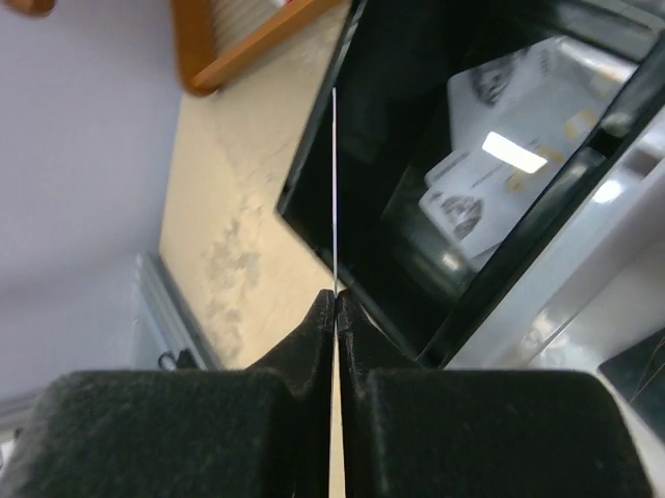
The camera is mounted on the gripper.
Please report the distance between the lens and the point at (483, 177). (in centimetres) 20.5 centimetres, roughly.
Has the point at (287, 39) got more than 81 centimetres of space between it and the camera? No
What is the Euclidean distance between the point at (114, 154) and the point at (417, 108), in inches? Around 17.7 inches, point to point.
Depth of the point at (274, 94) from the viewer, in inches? Close to 13.6 inches.
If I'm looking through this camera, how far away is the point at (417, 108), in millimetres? About 215 millimetres.
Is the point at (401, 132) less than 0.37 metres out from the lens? Yes
